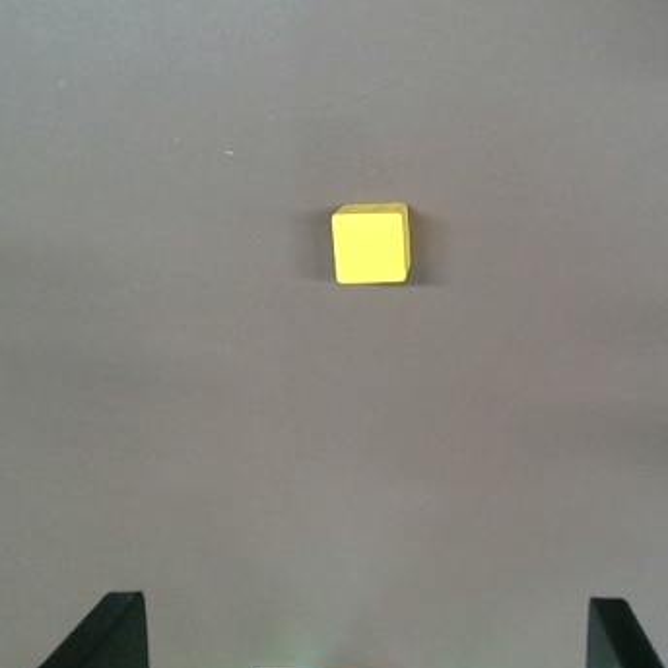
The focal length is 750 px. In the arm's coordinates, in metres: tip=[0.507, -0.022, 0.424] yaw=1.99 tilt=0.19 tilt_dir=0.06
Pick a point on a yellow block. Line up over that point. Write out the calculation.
Yellow block: pixel (369, 232)
Spot straight below the gripper: (442, 255)
Error right in the picture ≈ -0.047 m
Error up in the picture ≈ 0.027 m
Picture right, in the arm's axes = (cos(yaw), sin(yaw)) = (cos(1.99), sin(1.99)) = (-0.407, 0.913)
Picture up, in the arm's axes = (-sin(yaw), cos(yaw)) = (-0.913, -0.407)
Move = error right · picture right + error up · picture up = -0.047 · (-0.407, 0.913) + 0.027 · (-0.913, -0.407) = (-0.006, -0.054) m
Goal = tip + move = (0.507, -0.022) + (-0.006, -0.054) = (0.501, -0.076) m
Distance to move = √((-0.006)² + (-0.054)²) = 0.054 m
Lined up to begin with (within 0.02 m)? 0.054 ≥ 0.02, so no
